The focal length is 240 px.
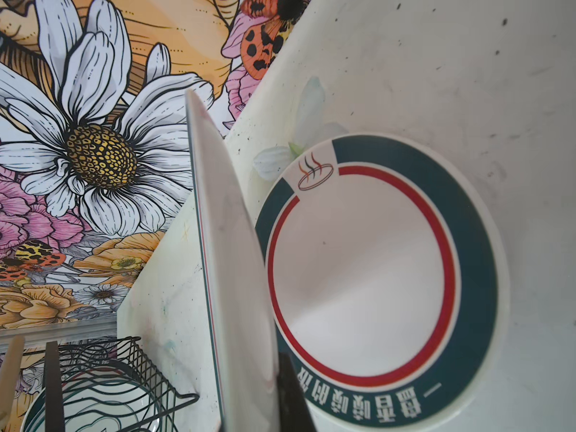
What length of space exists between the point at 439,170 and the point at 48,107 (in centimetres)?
35.3

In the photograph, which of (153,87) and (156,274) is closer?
(153,87)

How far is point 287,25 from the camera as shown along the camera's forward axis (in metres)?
0.273

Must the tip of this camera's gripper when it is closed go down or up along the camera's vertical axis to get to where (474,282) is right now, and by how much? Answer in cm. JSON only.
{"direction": "up", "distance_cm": 2.5}

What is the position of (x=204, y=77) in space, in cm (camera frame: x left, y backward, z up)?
(9.7, -27.6, 14.7)

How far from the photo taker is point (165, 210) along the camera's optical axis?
42.0 cm

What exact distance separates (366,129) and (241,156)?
161 millimetres

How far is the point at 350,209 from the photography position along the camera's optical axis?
0.597 ft

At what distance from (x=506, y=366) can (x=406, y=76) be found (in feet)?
0.537

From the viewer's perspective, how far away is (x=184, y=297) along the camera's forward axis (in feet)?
1.210

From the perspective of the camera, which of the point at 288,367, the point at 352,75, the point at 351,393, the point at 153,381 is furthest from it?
the point at 153,381

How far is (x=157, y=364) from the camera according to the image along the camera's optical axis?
41.4 cm

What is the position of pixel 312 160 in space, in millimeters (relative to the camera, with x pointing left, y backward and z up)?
(-18, -199, 41)

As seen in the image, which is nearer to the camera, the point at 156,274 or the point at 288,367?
the point at 288,367

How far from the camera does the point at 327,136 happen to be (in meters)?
0.213

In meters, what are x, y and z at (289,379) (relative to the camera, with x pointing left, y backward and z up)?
(0.000, -0.073, -0.047)

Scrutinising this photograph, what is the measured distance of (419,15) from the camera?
173 millimetres

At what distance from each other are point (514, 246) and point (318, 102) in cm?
16.7

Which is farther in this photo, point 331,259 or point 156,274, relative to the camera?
point 156,274

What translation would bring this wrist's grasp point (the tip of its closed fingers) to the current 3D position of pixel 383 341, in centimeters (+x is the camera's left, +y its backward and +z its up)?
(-7.0, -6.5, -1.9)

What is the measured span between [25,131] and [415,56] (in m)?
0.374

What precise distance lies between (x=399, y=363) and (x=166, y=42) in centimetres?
31.9

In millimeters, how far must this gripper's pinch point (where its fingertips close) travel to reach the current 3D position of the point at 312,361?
108

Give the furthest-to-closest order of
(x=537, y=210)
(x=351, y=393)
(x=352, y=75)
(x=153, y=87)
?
(x=153, y=87)
(x=352, y=75)
(x=351, y=393)
(x=537, y=210)

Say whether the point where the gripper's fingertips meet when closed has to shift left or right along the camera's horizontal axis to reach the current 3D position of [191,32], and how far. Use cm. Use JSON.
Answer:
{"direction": "left", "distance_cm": 8.7}

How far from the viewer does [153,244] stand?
0.489 metres

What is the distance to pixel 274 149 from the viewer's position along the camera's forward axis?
259 mm
